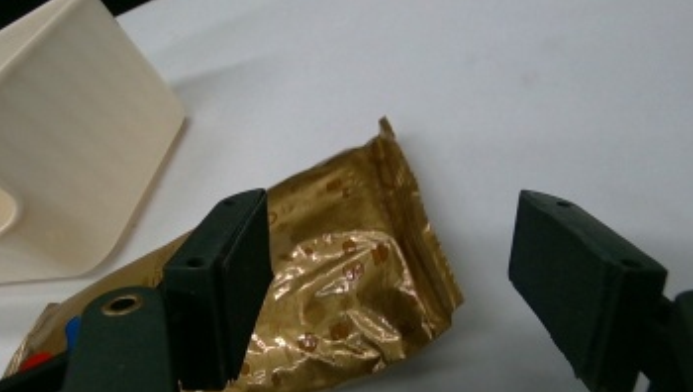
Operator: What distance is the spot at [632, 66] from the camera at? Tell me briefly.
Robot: Seen from the camera, the spot at [632, 66] lies at a depth of 156 millimetres.
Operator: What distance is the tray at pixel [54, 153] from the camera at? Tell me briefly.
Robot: Seen from the camera, the tray at pixel [54, 153] lies at a depth of 201 millimetres.
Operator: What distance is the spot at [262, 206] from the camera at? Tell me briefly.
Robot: Seen from the camera, the spot at [262, 206] lies at a depth of 95 millimetres.
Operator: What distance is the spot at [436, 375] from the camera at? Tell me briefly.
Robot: Seen from the camera, the spot at [436, 375] lies at a depth of 123 millimetres.
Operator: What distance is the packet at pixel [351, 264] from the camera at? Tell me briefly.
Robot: Seen from the camera, the packet at pixel [351, 264] lies at a depth of 131 millimetres.
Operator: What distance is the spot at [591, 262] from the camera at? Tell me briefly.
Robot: Seen from the camera, the spot at [591, 262] lies at a depth of 71 millimetres.
